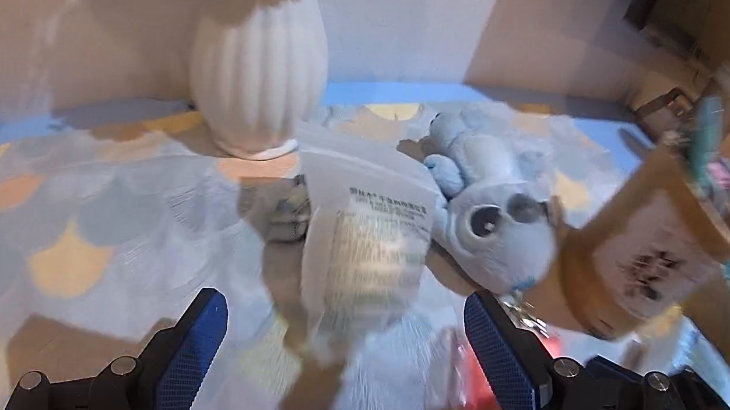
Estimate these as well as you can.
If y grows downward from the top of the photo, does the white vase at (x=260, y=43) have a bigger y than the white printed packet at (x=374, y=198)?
no
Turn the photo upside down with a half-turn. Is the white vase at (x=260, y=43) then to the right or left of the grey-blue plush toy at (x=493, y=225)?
right
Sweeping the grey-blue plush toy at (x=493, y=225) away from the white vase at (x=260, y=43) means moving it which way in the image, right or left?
right
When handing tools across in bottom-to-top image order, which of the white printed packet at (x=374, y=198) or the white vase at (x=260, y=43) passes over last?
the white vase
